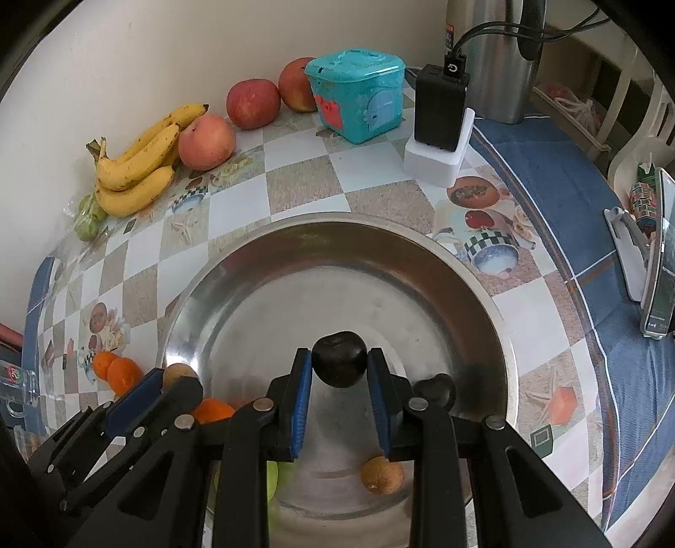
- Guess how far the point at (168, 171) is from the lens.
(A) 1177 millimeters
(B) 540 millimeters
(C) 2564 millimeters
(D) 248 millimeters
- (D)
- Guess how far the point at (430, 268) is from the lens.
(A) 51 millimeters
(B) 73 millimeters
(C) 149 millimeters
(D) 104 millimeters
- (C)
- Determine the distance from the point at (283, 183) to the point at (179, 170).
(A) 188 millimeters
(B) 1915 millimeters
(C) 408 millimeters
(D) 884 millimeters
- (A)
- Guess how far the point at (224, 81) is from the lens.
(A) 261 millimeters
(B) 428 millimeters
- (A)
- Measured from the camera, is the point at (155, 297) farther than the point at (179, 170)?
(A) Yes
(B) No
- (B)
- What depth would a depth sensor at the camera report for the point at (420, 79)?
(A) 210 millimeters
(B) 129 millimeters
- (B)
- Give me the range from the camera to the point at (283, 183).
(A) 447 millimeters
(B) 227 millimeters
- (B)
